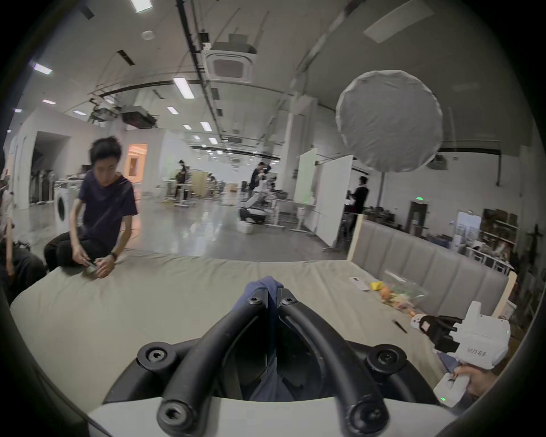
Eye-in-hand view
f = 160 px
Looking through the camera, point <167, 199> is about 16.4 feet away.
The photo places point <378, 204> at a depth of 4.6 feet.
The extra depth of point <176, 201> over point <146, 210> is 4.6 feet.
Comparing how far point <333, 118> and point <324, 226> are from the camera, the nearer is point <324, 226>.
Going straight from point <146, 210> to point <167, 199> covers 4.8 feet.
